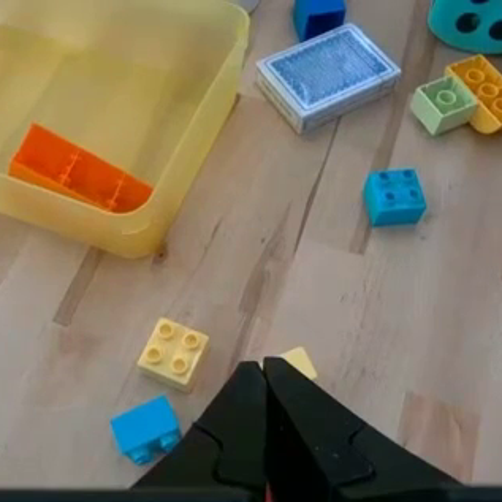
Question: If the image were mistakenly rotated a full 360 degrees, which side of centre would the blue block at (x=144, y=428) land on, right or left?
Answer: left

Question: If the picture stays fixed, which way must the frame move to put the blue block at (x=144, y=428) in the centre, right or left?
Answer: left

